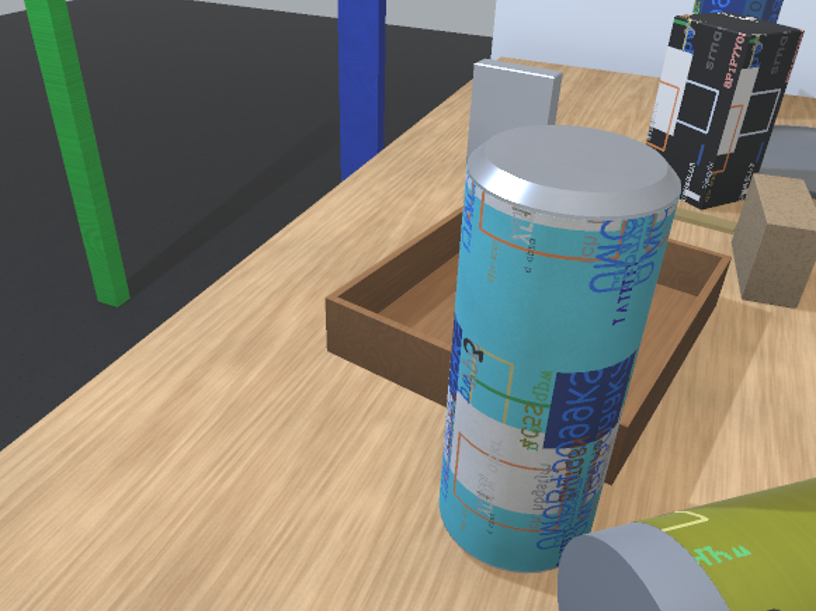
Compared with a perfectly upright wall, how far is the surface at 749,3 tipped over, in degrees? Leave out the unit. 0
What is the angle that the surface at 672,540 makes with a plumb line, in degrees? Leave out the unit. 69
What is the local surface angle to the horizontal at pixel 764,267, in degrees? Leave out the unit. 90
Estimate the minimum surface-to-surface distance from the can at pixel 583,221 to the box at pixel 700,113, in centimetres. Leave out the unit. 27.3
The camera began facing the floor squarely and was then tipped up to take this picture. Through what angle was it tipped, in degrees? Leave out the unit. 56
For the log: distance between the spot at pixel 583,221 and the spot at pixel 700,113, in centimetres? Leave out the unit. 34.3
